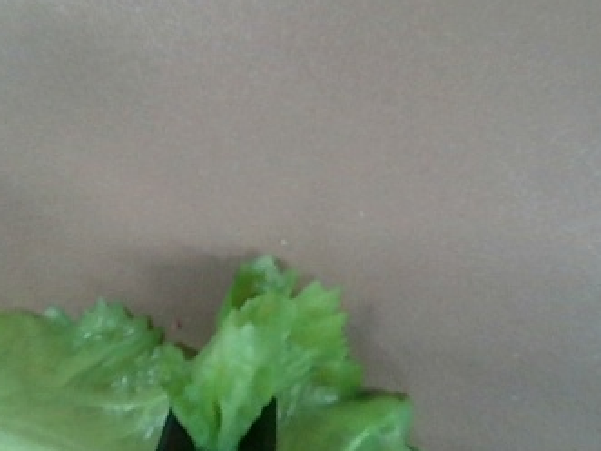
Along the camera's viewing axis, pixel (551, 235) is 0.175m out.
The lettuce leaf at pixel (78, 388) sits 0.163m from the camera.
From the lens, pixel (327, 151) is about 0.170m away.
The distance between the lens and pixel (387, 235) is 0.173m.
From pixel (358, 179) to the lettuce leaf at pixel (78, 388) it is 0.082m.
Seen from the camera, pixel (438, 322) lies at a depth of 0.176m.
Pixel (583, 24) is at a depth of 0.168m.
